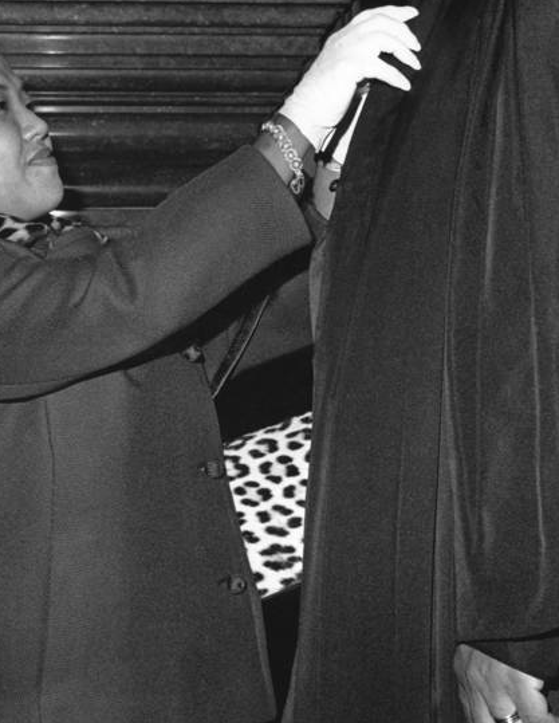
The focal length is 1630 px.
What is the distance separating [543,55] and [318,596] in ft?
1.77

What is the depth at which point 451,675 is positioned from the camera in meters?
1.43

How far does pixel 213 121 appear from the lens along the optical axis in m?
2.55

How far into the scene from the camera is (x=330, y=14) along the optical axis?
2.53 metres

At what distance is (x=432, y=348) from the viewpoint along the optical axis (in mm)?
1456

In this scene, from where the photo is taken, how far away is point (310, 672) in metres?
1.53

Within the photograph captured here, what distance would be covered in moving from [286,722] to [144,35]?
49.9 inches

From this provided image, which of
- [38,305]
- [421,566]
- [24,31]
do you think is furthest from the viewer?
[24,31]

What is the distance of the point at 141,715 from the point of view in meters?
1.71

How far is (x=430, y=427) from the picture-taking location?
1.45 meters

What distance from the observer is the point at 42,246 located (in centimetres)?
194

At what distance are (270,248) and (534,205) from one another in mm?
380

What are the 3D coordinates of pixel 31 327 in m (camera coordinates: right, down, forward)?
(-0.26, -0.04, 1.72)

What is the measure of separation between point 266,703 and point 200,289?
47 centimetres

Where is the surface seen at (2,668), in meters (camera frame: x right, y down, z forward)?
(-0.29, 0.32, 1.72)

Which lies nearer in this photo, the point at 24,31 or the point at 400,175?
the point at 400,175

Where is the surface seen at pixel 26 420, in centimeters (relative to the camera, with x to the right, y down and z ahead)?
(-28, 6, 180)

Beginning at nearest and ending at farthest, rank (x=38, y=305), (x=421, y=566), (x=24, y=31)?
1. (x=421, y=566)
2. (x=38, y=305)
3. (x=24, y=31)

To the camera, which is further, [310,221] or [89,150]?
[89,150]

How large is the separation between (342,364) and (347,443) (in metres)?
0.08

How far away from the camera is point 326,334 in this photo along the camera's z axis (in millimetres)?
1565

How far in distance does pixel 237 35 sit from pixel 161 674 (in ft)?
3.73

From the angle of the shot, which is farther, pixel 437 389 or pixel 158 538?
pixel 158 538
